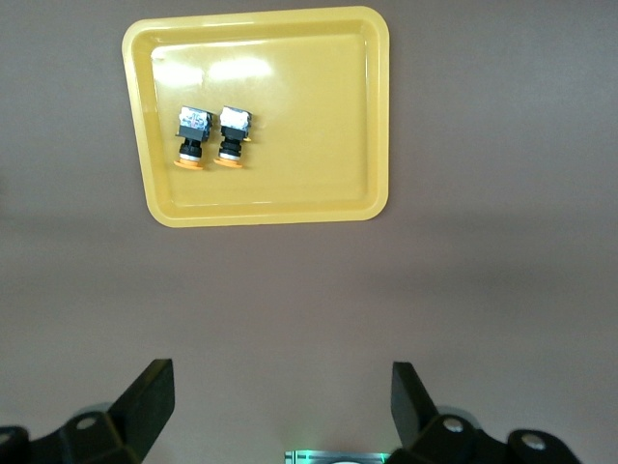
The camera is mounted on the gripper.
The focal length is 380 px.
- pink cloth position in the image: not in frame
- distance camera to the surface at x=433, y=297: 22.5 inches
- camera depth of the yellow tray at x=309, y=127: 20.1 inches
